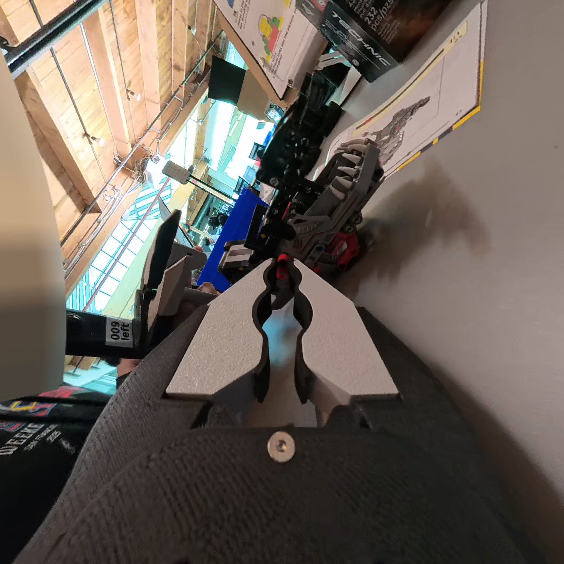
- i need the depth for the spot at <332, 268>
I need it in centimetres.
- 19.2 centimetres
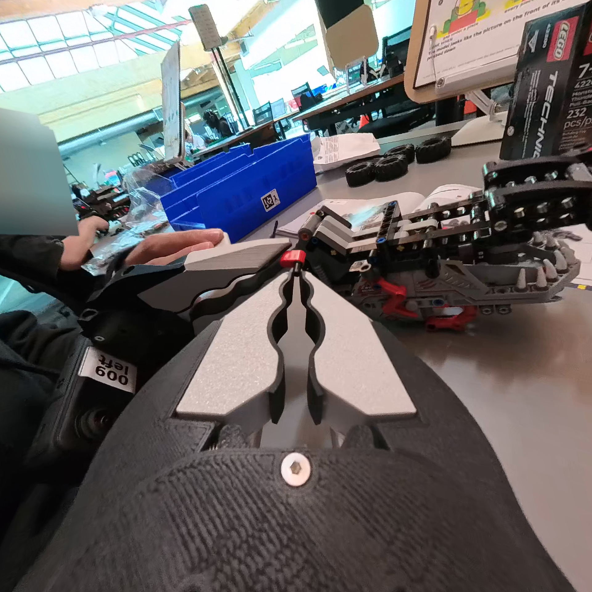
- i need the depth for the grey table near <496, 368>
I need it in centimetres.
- 15.0 centimetres
